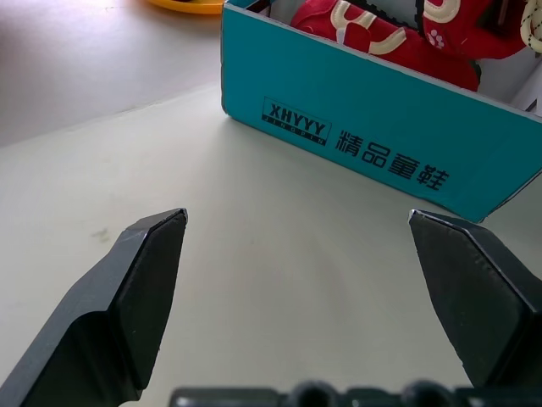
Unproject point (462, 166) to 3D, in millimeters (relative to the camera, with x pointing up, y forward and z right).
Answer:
(23, 193, 112)

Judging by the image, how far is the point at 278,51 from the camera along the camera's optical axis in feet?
0.630

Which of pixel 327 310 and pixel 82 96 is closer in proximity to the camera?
pixel 327 310

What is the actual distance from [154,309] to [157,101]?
23.1cm

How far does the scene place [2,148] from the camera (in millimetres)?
227

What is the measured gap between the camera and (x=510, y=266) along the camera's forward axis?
0.067m

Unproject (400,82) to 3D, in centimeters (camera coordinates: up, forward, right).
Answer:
(6.5, 17.4, 6.9)

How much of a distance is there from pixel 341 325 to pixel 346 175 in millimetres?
109

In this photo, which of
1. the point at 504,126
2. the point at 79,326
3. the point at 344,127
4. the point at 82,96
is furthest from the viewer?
the point at 82,96

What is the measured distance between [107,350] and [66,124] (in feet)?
0.779

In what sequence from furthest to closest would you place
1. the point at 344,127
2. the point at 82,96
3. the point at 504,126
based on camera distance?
1. the point at 82,96
2. the point at 344,127
3. the point at 504,126

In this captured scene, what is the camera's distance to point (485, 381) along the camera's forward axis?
0.068m

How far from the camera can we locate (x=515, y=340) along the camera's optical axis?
0.202 ft

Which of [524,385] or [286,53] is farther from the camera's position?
[286,53]

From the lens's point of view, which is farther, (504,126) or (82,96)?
(82,96)

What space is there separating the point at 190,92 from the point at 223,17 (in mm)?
96

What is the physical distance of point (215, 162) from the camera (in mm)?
237

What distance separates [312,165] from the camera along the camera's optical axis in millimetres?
243

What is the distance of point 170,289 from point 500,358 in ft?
0.251

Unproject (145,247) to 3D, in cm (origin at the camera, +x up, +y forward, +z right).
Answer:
(-0.9, 7.3, -2.8)

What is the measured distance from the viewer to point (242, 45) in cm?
20.0

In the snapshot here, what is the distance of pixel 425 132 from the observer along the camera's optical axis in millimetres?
189

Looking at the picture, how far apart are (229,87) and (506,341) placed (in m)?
0.210
